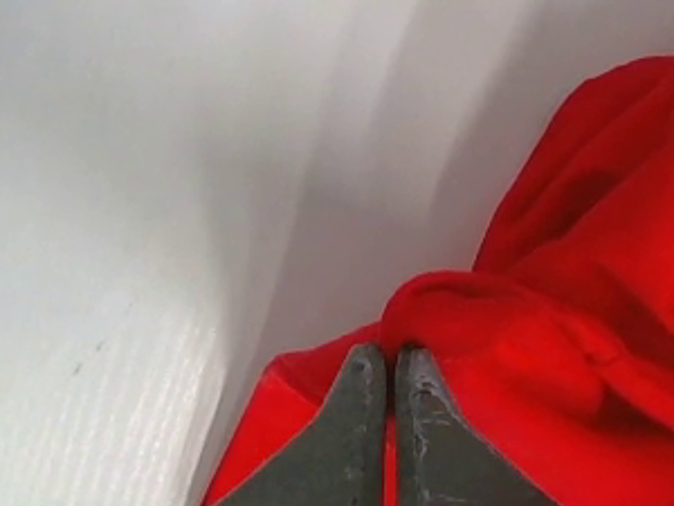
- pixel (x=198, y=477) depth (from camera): 10 in
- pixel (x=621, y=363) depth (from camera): 8 in
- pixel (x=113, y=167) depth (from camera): 9 in
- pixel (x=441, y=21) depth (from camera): 10 in
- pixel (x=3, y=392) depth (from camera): 9 in
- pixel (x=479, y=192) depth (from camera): 10 in
